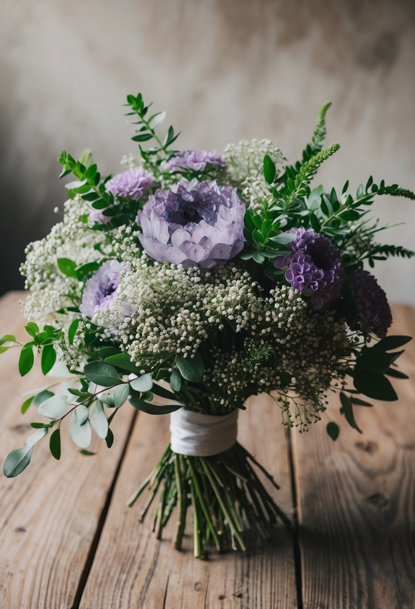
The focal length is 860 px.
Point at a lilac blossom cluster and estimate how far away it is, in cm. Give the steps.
Location: (313, 267)
Opposite edges: (296, 228), (328, 301)
Span in pixels = sqrt((328 - 296)^2 + (301 - 228)^2) = 80 px
True span ≈ 5.6 cm
Distance = focal length * true span / span in pixels = 860 * 5.6 / 80 = 60.2 cm
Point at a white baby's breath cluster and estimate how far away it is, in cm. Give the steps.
Location: (48, 268)
Opposite edges: (37, 323), (84, 202)
Span in pixels = sqrt((84 - 37)^2 + (323 - 202)^2) = 130 px
True span ≈ 10.5 cm
Distance = focal length * true span / span in pixels = 860 * 10.5 / 130 = 69.5 cm
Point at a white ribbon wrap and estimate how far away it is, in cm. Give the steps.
Location: (202, 432)
Opposite edges: (171, 433), (237, 431)
Span in pixels = sqrt((237 - 171)^2 + (433 - 431)^2) = 66 px
True span ≈ 5.3 cm
Distance = focal length * true span / span in pixels = 860 * 5.3 / 66 = 69.1 cm
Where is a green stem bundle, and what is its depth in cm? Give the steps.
Location: (211, 498)
Opposite edges: (139, 486), (289, 520)
Span in pixels = sqrt((289 - 139)^2 + (520 - 486)^2) = 154 px
True span ≈ 12.8 cm
Distance = focal length * true span / span in pixels = 860 * 12.8 / 154 = 71.5 cm
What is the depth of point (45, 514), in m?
0.733
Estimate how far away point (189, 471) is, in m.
0.718
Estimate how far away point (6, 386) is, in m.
0.940
